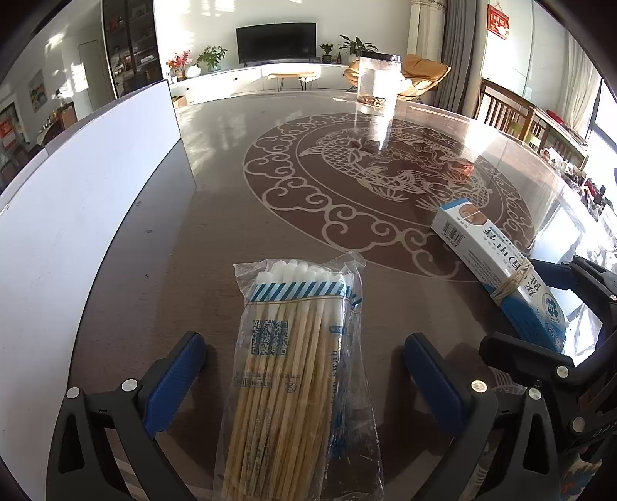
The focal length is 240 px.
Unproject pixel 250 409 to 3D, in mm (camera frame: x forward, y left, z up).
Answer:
(79, 20, -55)

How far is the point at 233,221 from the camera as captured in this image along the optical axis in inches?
6.63

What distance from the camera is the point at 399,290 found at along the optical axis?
5.24 inches

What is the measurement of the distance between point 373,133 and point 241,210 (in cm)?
22.3

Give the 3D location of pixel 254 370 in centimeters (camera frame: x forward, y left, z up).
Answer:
(8.7, 1.9, -4.1)

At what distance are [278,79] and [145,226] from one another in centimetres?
263.9

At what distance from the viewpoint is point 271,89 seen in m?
2.08

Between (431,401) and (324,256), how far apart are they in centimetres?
10.3

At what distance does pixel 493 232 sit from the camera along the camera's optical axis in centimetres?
13.2

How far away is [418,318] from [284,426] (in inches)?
3.64

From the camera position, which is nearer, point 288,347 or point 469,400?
point 469,400

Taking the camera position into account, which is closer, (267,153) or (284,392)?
(284,392)

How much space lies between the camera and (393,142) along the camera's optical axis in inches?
10.25

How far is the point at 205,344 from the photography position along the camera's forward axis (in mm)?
111

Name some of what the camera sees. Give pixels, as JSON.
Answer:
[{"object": "white panel", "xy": [88, 204]}, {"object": "tall clear container", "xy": [378, 104]}]

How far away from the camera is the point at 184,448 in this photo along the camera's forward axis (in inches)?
3.13

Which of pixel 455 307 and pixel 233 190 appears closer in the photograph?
pixel 455 307

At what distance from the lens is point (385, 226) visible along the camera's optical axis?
164 millimetres
